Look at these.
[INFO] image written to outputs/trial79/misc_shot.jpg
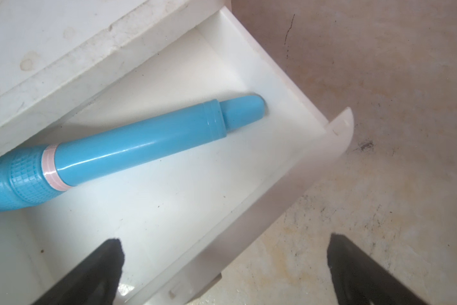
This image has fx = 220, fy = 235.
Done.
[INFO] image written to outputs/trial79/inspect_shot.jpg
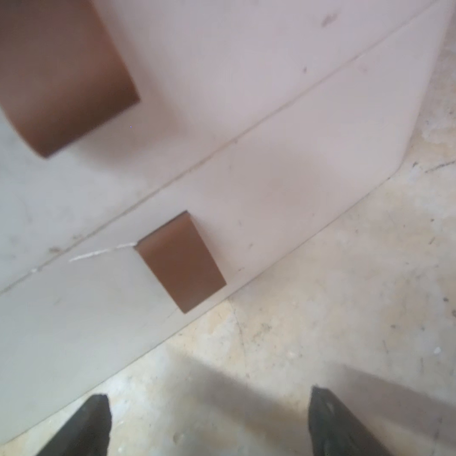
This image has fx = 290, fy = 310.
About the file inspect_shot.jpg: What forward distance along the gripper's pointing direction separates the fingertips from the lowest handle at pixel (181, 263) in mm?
24 mm
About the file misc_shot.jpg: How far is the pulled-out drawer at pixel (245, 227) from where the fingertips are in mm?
32 mm
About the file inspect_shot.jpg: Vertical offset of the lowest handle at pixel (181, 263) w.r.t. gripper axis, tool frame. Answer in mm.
up by 41 mm
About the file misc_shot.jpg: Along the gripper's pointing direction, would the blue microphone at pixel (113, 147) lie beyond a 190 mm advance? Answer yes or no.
no
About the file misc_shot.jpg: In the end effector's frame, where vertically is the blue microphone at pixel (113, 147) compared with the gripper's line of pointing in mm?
up by 3 mm
